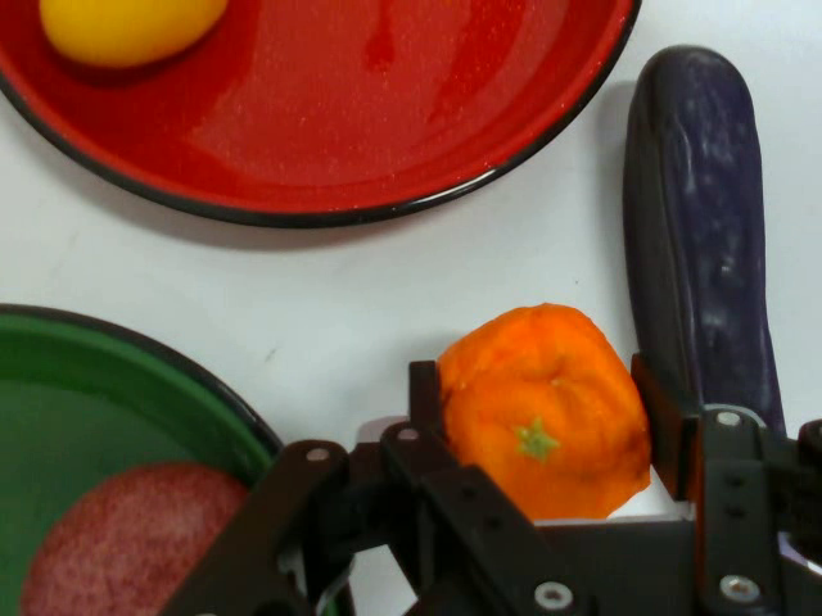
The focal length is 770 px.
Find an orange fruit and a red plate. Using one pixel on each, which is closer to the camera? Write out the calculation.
Orange fruit: pixel (545, 410), depth ≈ 17.4 cm
Red plate: pixel (358, 116), depth ≈ 27.8 cm
Comparison: 17.4 < 27.8
Closer: orange fruit
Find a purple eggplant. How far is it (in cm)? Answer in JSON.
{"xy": [699, 218], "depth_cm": 24.3}
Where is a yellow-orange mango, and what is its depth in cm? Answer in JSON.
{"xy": [127, 25], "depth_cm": 25.0}
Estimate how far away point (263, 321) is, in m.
0.26
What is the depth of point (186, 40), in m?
0.27
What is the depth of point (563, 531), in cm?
11.5
